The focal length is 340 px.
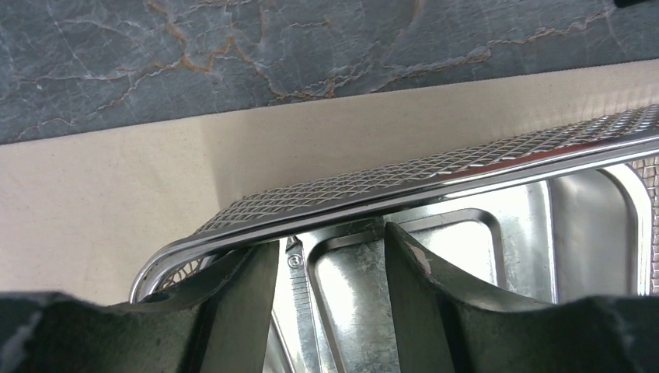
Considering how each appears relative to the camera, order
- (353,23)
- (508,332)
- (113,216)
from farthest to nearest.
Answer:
(113,216), (353,23), (508,332)

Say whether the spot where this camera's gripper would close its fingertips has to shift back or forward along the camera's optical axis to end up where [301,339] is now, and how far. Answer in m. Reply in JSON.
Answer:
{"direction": "forward", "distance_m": 0.023}

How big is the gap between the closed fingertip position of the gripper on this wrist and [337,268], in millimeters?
24

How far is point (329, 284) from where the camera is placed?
0.539ft

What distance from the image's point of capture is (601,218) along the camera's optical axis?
0.153 m

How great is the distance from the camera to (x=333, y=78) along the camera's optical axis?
151 millimetres

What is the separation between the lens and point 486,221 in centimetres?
15.8

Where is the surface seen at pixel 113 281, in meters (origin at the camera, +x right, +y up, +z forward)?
(-0.116, -0.050, 0.175)

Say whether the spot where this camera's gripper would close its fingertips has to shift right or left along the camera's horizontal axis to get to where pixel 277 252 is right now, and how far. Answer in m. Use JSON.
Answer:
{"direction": "left", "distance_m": 0.021}

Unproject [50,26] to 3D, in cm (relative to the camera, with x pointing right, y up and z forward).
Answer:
(-12.4, 7.0, 14.5)

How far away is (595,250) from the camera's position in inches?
6.18

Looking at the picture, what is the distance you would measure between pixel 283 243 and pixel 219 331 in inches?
3.48

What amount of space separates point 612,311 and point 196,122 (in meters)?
0.160

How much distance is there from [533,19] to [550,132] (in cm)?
5.0

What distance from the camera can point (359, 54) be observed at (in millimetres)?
148

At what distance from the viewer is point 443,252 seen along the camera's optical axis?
0.161 metres

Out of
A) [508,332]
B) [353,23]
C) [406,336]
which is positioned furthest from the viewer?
[353,23]

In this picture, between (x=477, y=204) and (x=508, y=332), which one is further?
(x=477, y=204)

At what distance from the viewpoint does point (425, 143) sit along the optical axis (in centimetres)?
15.8

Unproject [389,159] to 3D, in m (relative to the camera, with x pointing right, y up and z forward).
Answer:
(0.026, 0.013, 0.160)

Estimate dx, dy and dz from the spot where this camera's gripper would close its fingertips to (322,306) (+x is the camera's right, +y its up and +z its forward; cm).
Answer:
(-0.4, -4.1, 1.8)

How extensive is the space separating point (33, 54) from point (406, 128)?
6.72 inches

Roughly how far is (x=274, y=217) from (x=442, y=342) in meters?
0.065

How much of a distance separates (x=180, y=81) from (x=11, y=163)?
9.4 centimetres

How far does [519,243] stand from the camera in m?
0.160

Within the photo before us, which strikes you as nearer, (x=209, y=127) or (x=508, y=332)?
(x=508, y=332)

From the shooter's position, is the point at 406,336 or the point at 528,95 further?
the point at 528,95
